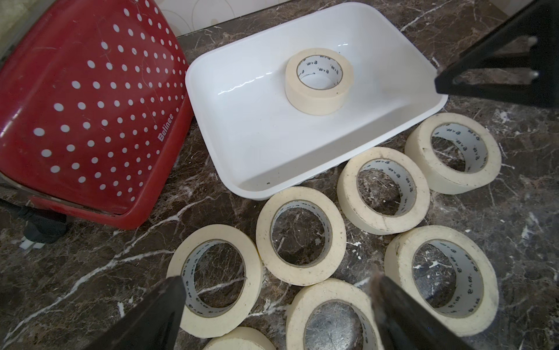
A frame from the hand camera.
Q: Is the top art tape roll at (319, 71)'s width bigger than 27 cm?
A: No
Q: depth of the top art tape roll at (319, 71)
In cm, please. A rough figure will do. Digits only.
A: 38
